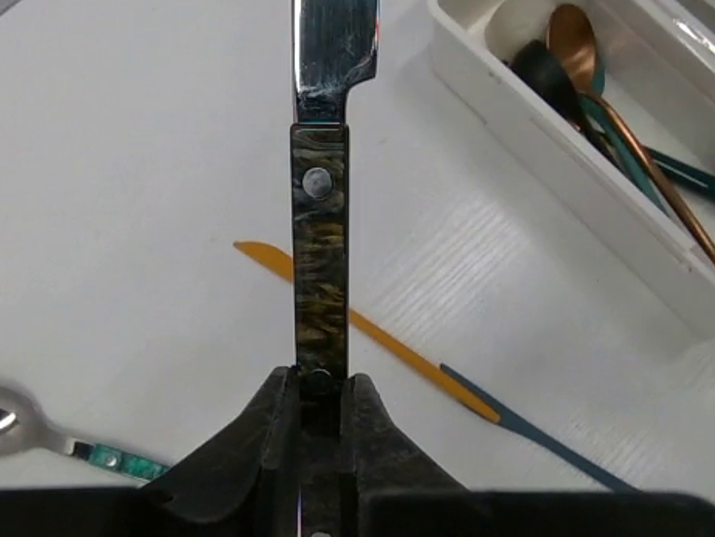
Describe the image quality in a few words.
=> Slightly soft and grainy, evenly lit
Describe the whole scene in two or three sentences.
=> A dark gripper holds a knife with a marbled dark handle and a shiny metal blade above a white surface. An orange knife and a blue-grey utensil lie on the surface, with a metal spoon with a green handle at the lower left. At the upper right, a white tray holds several utensils, including a copper-coloured spoon.
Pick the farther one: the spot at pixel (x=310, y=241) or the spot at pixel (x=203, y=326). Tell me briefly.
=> The spot at pixel (x=203, y=326), I'd say.
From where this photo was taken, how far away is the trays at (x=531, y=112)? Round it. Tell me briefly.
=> Roughly 34 cm.
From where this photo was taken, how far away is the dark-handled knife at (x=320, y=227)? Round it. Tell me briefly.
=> Somewhere near 13 cm.
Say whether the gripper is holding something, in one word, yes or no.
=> Yes
